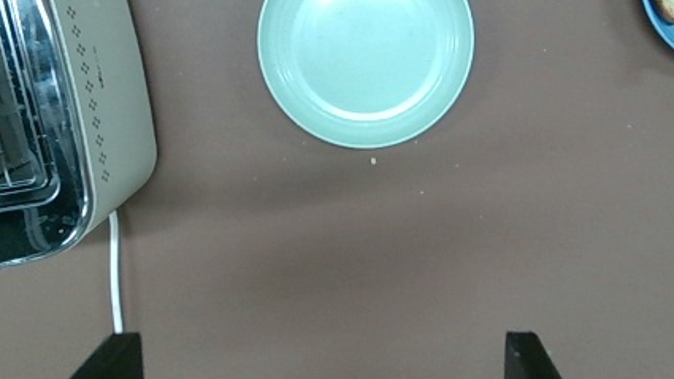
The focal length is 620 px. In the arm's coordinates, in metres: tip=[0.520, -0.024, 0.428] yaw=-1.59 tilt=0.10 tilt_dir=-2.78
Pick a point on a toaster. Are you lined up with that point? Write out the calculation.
Toaster: at (105, 91)
Spot straight below the gripper: (338, 99)
Gap right in the image ~ -0.175 m
Gap up in the image ~ 0.029 m
Image right, in the arm's axes = (cos(yaw), sin(yaw)) = (cos(-1.59), sin(-1.59)) = (-0.019, -1.000)
Image up, in the arm's axes = (-sin(yaw), cos(yaw)) = (1.000, -0.019)
Move = gap right * image right + gap up * image up = -0.175 * (-0.019, -1.000) + 0.029 * (1.000, -0.019) = (0.032, 0.174) m
Target = tip + move = (0.520, -0.024) + (0.032, 0.174) = (0.552, 0.150) m
Distance to move = sqrt(0.032**2 + 0.174**2) = 0.177 m
Lined up (within 0.02 m)? 0.177 >= 0.02, so no
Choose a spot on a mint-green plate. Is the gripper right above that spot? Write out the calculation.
Mint-green plate: at (367, 38)
Spot straight below the gripper: (338, 99)
Gap right in the image ~ 0.029 m
Gap up in the image ~ 0.058 m
Image right, in the arm's axes = (cos(yaw), sin(yaw)) = (cos(-1.59), sin(-1.59)) = (-0.019, -1.000)
Image up, in the arm's axes = (-sin(yaw), cos(yaw)) = (1.000, -0.019)
Move = gap right * image right + gap up * image up = 0.029 * (-0.019, -1.000) + 0.058 * (1.000, -0.019) = (0.057, -0.030) m
Target = tip + move = (0.520, -0.024) + (0.057, -0.030) = (0.577, -0.054) m
Distance to move = sqrt(0.057**2 + (-0.030)**2) = 0.064 m
Lined up (within 0.02 m)? 0.064 >= 0.02, so no
